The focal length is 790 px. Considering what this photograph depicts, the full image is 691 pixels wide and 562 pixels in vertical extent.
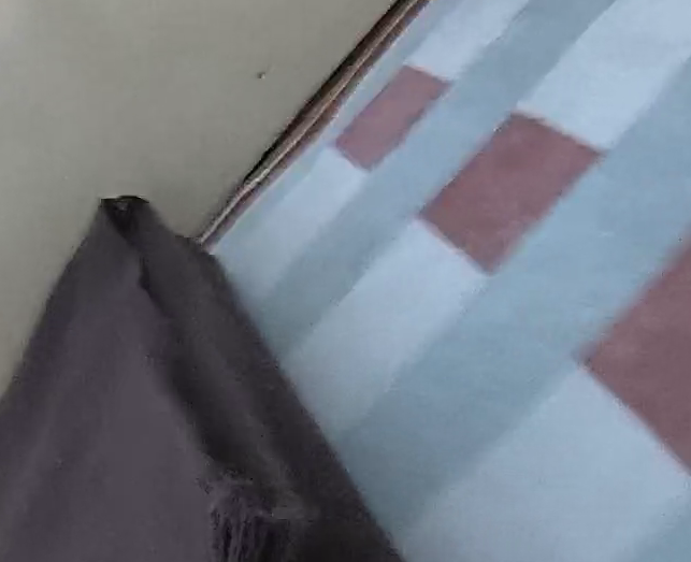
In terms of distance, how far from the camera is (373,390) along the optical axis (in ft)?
0.967

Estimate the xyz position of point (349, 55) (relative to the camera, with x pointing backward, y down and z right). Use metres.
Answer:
(-0.518, -0.151, 0.006)

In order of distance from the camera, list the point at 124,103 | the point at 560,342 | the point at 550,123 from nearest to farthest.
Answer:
the point at 560,342
the point at 550,123
the point at 124,103

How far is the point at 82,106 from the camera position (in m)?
0.488

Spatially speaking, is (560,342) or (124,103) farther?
(124,103)

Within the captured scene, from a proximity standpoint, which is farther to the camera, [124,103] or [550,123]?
[124,103]

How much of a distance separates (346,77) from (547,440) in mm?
326

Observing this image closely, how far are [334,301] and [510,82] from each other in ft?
0.424

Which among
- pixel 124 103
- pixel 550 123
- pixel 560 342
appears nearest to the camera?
pixel 560 342

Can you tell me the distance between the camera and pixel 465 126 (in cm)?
35.6

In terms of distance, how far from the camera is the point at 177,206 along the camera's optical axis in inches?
21.07

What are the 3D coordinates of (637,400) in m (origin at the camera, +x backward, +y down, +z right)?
(-0.211, 0.031, 0.082)

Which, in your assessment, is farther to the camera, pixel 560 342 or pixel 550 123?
pixel 550 123

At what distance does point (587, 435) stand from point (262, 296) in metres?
0.219

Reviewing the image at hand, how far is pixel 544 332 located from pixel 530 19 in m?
0.189

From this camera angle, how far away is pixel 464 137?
352 millimetres

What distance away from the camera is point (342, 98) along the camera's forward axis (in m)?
0.479

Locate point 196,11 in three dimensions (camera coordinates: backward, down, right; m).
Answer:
(-0.489, -0.177, -0.091)

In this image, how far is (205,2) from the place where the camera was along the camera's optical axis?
1.606 ft

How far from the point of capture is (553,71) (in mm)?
332

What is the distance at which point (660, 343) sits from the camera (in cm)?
21.6

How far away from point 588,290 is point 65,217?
1.233 ft

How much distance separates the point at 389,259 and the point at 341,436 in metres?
0.084
